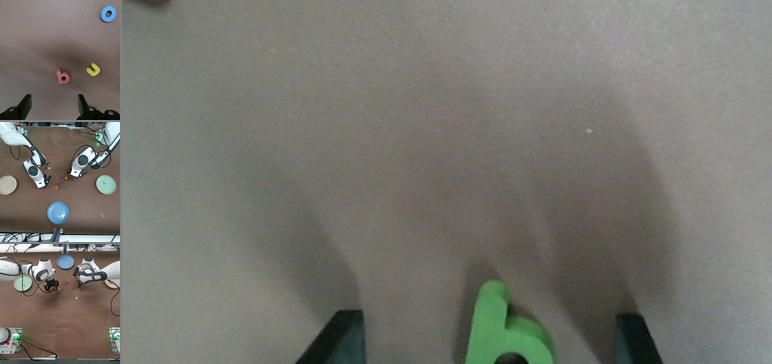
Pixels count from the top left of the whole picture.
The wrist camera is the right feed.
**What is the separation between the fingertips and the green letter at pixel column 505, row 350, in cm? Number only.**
1.8

